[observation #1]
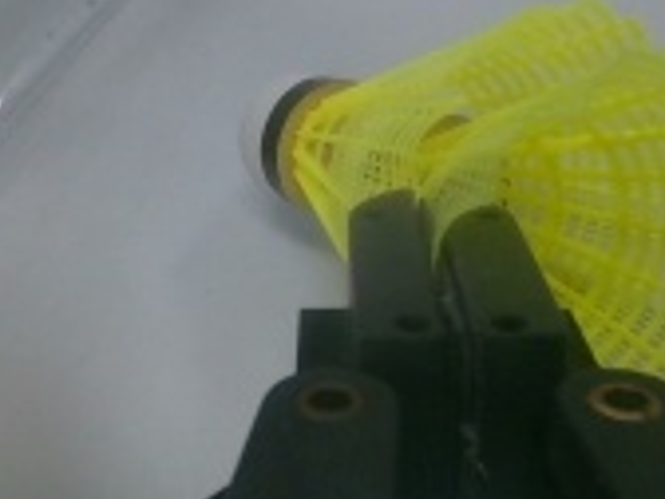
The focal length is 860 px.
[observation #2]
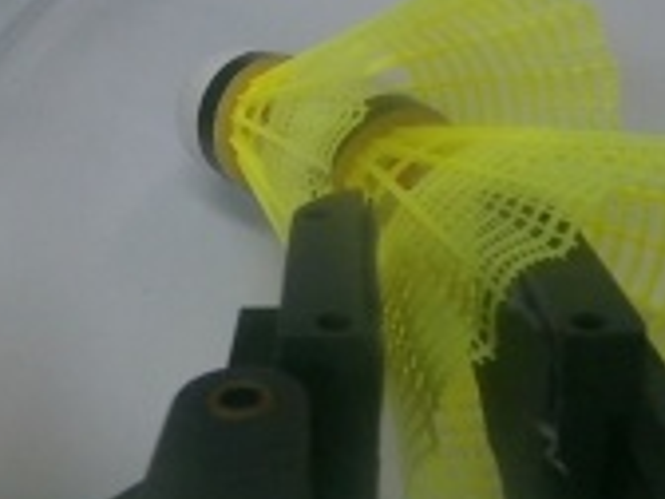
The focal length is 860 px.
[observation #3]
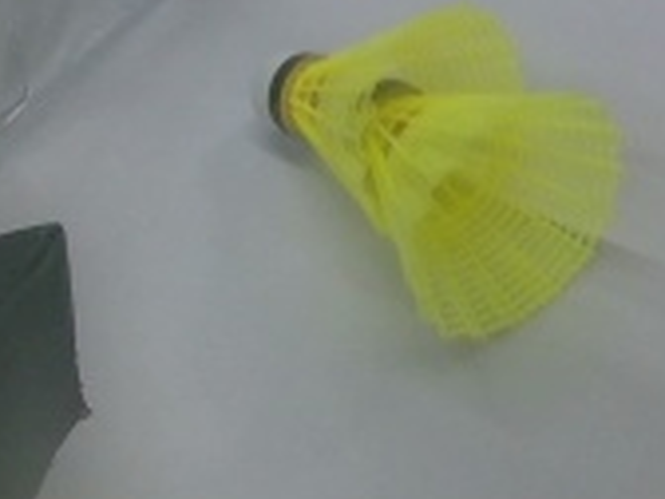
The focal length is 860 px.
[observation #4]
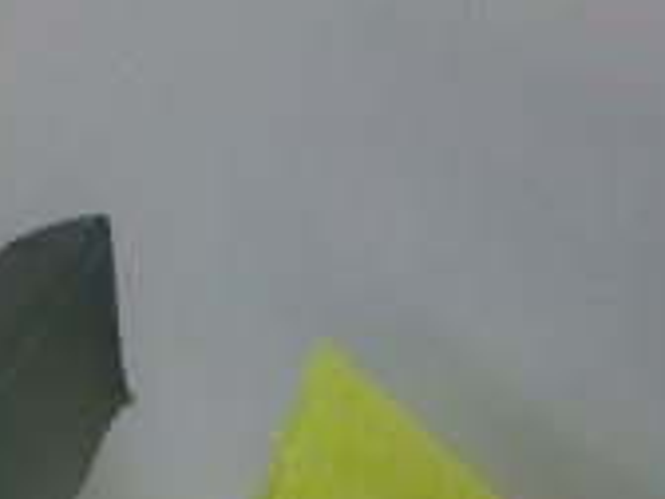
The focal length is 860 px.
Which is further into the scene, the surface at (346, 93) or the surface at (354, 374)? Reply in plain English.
Seen from the camera, of the surface at (346, 93) and the surface at (354, 374) the further one is the surface at (346, 93).
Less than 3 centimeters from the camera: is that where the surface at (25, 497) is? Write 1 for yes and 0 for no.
0
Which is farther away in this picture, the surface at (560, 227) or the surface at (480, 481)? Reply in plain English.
Of the pair the surface at (560, 227) and the surface at (480, 481), the one farther out is the surface at (560, 227).
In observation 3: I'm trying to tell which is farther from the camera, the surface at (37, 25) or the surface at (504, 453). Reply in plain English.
Comparing how far the surface at (37, 25) and the surface at (504, 453) are from the camera, the farther is the surface at (37, 25).
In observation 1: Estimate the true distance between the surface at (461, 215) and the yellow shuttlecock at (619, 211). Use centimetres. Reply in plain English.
The actual distance between the surface at (461, 215) and the yellow shuttlecock at (619, 211) is close to 3.6 centimeters.
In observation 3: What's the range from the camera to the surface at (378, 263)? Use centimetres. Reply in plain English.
The estimated depth of the surface at (378, 263) from the camera is 24.2 centimeters.
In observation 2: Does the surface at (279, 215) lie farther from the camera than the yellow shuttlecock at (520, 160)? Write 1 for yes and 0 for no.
1
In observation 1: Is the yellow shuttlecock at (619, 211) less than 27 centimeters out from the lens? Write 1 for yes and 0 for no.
1
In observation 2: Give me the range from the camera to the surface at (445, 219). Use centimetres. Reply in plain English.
In camera coordinates, the surface at (445, 219) has a depth of 9.7 centimeters.
